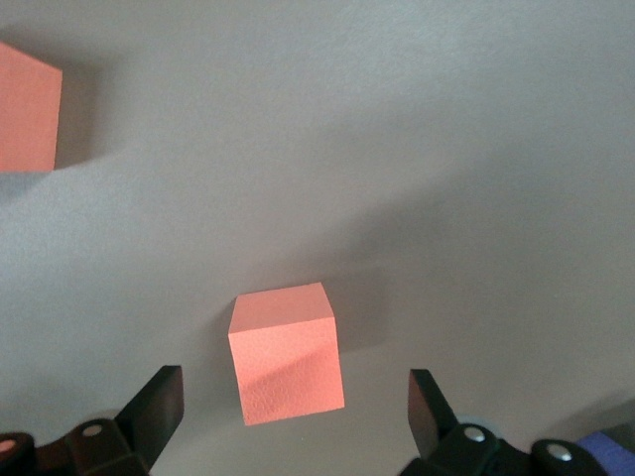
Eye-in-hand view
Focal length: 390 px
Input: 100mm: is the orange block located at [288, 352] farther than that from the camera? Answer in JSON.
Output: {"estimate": true}
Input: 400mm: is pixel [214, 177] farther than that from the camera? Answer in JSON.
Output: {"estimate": false}
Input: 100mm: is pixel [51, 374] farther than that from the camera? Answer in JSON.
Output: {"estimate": true}
